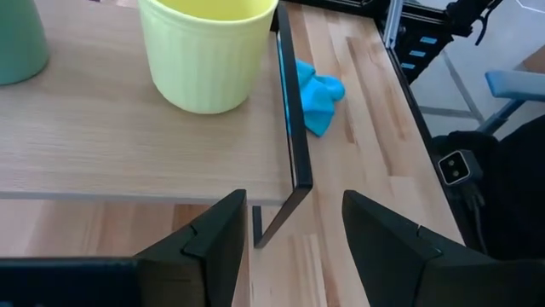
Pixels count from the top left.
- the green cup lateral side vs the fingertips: left
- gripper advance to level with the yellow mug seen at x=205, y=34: 6.9 cm
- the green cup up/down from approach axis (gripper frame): up 6.3 cm
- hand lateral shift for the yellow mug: left 4.8 cm
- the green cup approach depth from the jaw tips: 10.2 cm
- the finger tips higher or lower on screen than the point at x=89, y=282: higher
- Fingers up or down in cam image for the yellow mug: up
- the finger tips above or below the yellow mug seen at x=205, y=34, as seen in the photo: below
